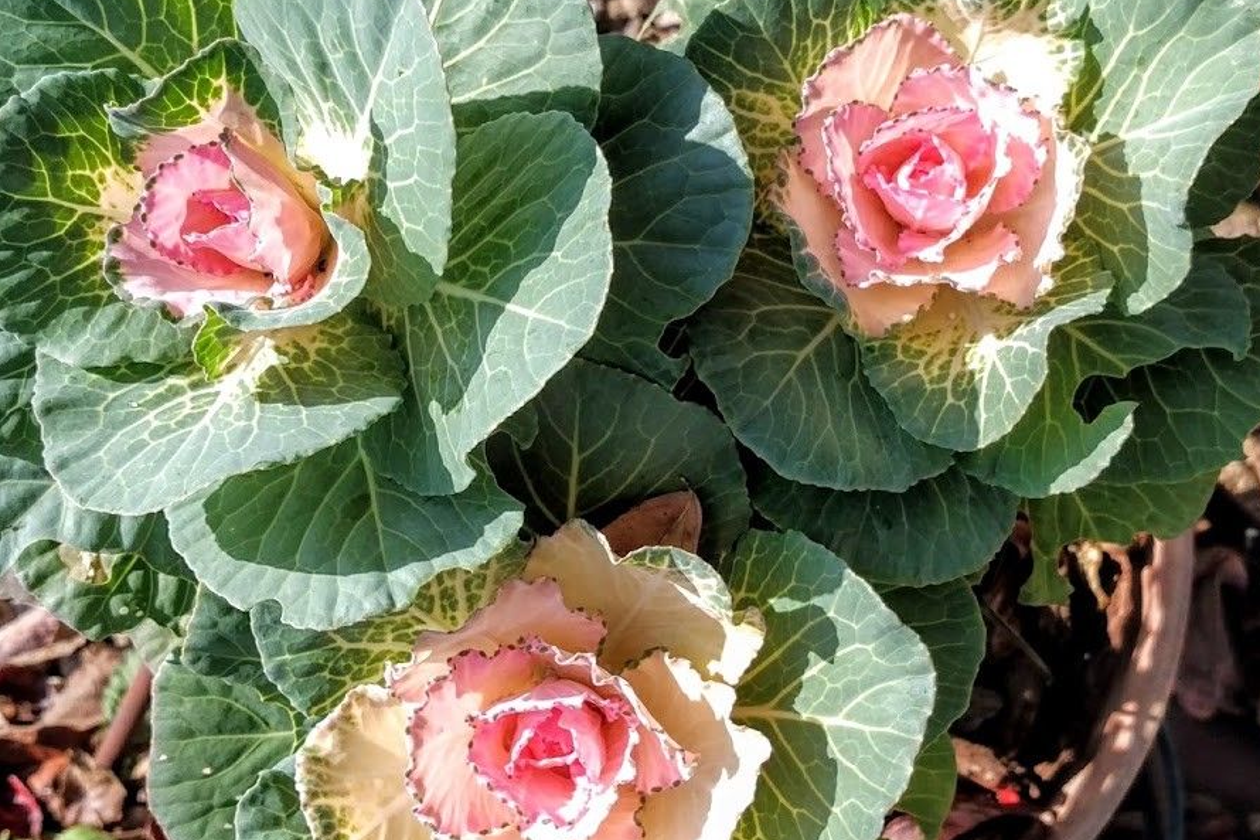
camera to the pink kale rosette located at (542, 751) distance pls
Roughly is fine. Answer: Estimated at 21 in.
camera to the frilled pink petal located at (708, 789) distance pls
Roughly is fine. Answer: Estimated at 22 in.
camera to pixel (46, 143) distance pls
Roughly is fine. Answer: Estimated at 21 in.
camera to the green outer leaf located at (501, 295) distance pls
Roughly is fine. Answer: Estimated at 21 in.
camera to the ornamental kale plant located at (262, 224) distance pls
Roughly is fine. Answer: Estimated at 21 in.
